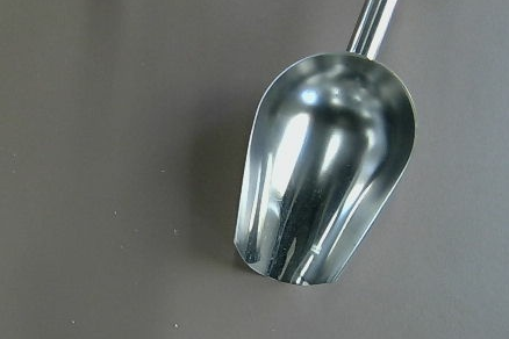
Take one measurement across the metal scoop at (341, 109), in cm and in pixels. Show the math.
True size ≈ 9.0 cm
Opposite edges: (264, 94), (414, 124)
Size in pixels = √((414 − 264)² + (124 − 94)²) = 153 px
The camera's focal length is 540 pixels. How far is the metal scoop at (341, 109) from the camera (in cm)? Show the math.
Distance from the camera = focal length × true size / size in pixels = 540 × 9.0 / 153 = 31.8 cm
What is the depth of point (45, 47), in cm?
38.0
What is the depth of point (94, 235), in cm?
36.7
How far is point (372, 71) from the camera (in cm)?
32.0
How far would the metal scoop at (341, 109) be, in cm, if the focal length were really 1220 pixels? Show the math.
Distance from the camera = focal length × true size / size in pixels = 1220 × 9.0 / 153 = 71.8 cm
